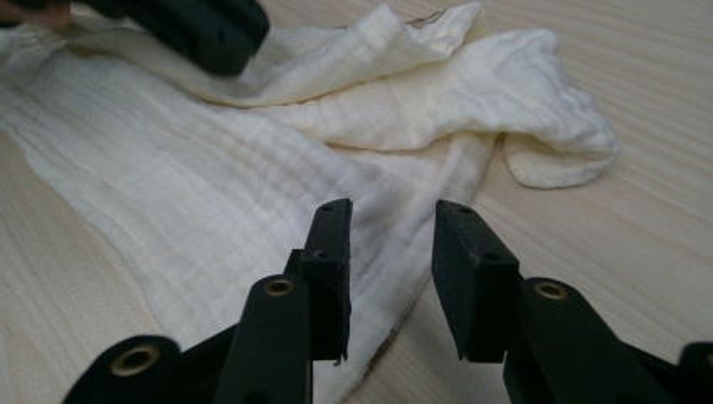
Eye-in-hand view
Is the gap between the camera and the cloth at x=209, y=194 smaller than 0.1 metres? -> No
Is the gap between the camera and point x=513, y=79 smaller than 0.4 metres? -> Yes
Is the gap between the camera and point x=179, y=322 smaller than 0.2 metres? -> Yes
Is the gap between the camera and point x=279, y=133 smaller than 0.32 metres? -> Yes
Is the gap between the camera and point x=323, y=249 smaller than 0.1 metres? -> Yes
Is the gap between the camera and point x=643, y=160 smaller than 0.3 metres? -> Yes
